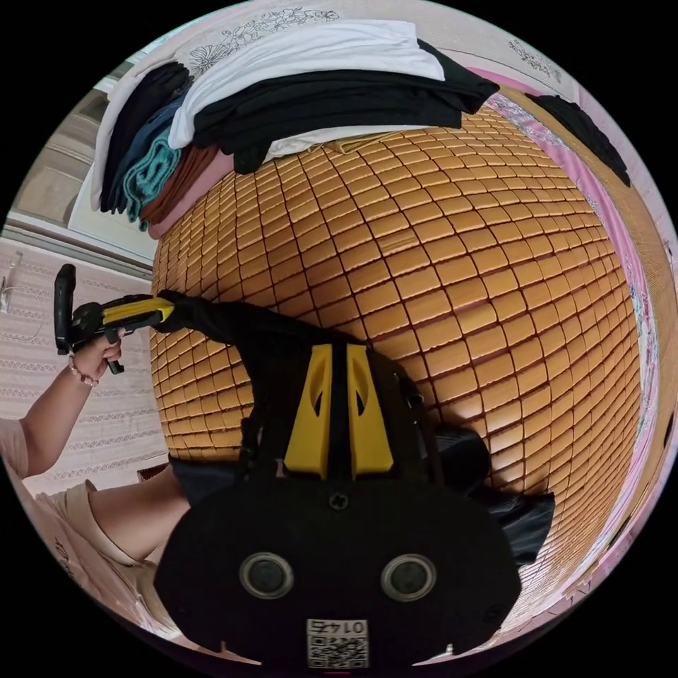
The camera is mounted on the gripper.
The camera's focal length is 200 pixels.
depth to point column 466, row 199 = 5.9 in
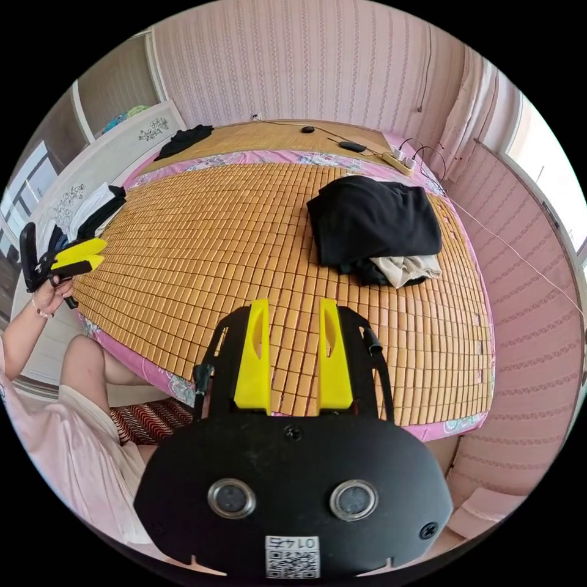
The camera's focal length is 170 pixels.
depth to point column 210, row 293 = 13.0 in
